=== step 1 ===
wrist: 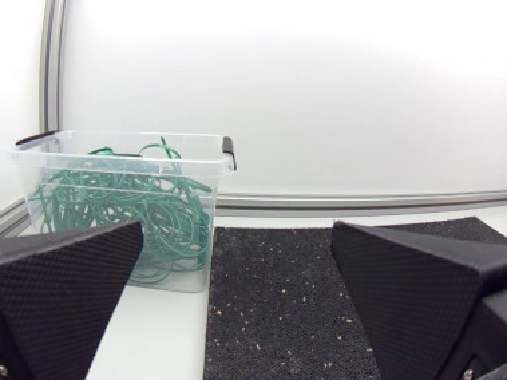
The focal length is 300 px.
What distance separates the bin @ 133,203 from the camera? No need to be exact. 31 centimeters
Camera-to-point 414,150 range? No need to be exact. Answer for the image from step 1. 66 centimeters
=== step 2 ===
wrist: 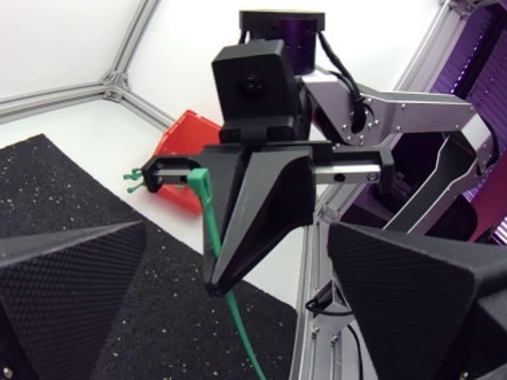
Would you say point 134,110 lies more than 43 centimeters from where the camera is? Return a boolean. true
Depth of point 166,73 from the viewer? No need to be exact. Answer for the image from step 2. 79 centimeters
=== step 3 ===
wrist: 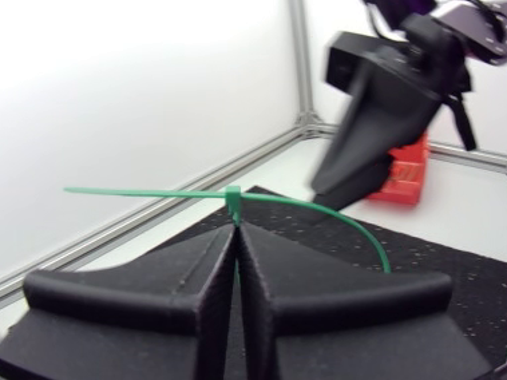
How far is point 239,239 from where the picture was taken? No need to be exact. 9 centimeters
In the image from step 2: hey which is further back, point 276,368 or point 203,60 point 203,60
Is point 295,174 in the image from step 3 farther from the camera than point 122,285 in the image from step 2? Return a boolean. true
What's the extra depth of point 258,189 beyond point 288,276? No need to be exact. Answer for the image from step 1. 25 centimeters
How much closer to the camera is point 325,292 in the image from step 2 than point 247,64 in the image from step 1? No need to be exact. 8 centimeters
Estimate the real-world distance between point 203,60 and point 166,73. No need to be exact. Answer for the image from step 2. 12 centimeters
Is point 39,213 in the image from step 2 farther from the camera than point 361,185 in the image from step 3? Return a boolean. true
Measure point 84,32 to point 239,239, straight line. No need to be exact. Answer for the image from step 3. 55 centimeters
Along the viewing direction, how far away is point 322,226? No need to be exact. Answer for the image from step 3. 54 centimeters
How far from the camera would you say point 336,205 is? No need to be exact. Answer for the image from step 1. 64 centimeters
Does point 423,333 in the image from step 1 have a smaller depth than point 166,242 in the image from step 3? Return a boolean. true
